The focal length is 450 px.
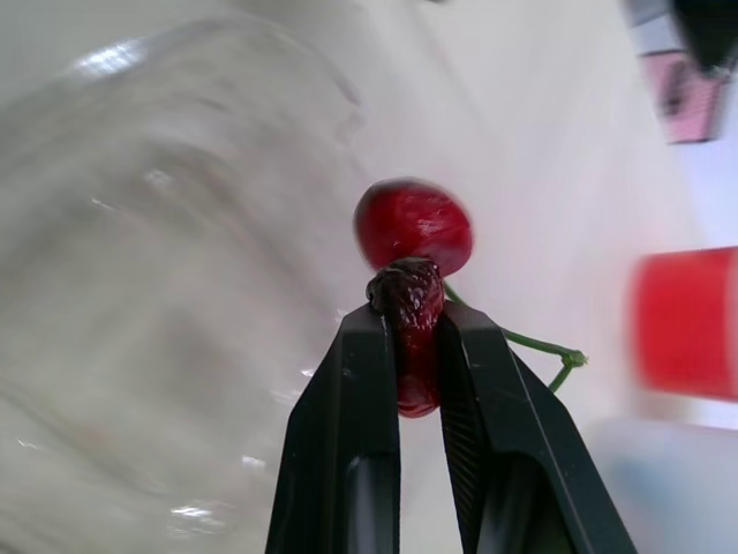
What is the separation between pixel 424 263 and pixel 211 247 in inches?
4.70

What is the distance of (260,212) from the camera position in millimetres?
197

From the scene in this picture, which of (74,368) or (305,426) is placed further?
(74,368)

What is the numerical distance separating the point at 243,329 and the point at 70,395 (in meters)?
0.064

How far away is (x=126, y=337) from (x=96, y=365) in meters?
0.013

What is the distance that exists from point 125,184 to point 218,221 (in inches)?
1.44

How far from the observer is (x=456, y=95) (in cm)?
28.6

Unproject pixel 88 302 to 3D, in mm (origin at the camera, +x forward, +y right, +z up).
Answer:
(155, -98, -9)

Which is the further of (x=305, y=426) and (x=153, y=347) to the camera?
(x=153, y=347)

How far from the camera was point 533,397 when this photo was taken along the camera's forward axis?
0.065 meters

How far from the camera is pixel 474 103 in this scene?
297 mm

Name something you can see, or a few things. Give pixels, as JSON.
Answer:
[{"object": "stem", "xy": [543, 343]}]

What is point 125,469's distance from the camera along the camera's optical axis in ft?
0.520

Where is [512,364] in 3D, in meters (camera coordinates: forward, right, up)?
(0.070, 0.022, -0.014)

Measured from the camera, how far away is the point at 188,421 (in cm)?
17.3

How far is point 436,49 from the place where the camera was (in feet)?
0.913

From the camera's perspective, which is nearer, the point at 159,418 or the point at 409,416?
the point at 409,416

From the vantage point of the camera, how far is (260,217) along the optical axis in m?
0.197
